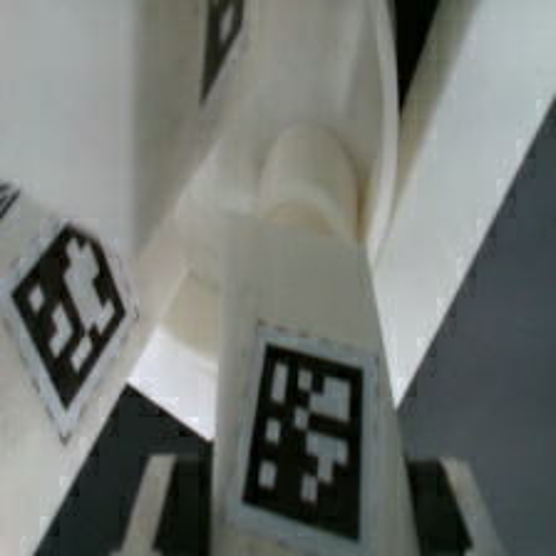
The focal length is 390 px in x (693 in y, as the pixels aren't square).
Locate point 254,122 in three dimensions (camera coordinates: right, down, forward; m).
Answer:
(-0.009, -0.027, 0.126)

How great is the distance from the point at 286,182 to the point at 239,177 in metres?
0.029

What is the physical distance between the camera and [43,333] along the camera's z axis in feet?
0.287

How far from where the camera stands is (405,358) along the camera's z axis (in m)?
0.114

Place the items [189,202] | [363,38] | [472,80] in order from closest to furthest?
[472,80] < [363,38] < [189,202]

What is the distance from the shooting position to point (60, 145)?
0.120 ft

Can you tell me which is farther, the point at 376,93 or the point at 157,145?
the point at 376,93

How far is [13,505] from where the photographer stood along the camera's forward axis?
0.083 metres

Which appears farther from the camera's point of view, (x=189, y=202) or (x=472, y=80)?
(x=189, y=202)

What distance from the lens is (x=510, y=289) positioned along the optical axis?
0.133 metres

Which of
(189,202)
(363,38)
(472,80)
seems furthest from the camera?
(189,202)

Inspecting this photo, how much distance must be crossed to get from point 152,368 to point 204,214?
0.123ft

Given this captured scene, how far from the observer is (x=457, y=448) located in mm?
164

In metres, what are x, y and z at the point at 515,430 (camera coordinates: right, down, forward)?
(0.091, 0.035, 0.154)

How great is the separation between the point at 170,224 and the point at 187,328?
1.24 inches

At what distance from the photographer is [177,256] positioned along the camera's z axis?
0.393 feet

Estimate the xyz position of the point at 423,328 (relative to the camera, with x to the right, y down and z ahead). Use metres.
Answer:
(0.039, 0.009, 0.109)

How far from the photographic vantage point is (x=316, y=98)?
0.387ft

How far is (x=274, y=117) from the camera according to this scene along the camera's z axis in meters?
0.123

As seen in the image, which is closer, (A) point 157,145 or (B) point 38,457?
(A) point 157,145

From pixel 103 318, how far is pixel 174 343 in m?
0.041

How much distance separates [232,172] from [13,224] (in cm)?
6.6
